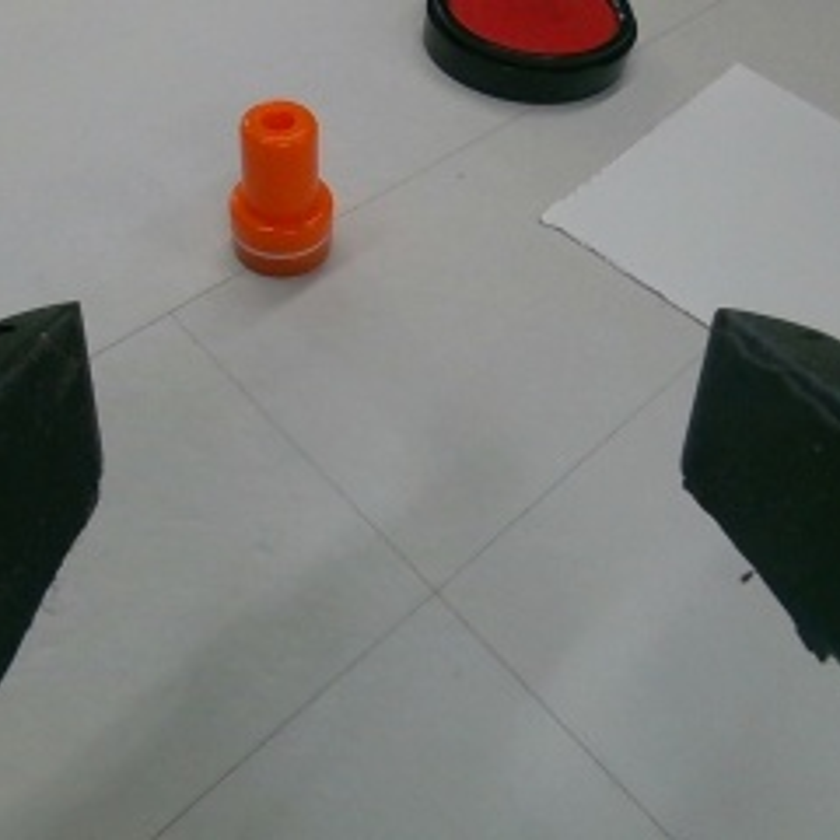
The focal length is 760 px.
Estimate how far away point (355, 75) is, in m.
0.242
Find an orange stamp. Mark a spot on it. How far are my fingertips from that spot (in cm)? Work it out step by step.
Where the fingertips would meet: at (376, 387), depth ≈ 10.8 cm
Orange stamp: at (281, 190), depth ≈ 17.6 cm
Ahead = object depth − fingertip depth = 17.6 − 10.8 = 6.8 cm
Right of the fingertips ≈ -1.9 cm
Down from the fingertips ≈ -4.9 cm
Distance = √(ahead² + right² + down²) = √(6.8² + (-1.9)² + (-4.9)²) = 8.6 cm
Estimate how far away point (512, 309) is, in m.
0.190
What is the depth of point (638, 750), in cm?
13.4
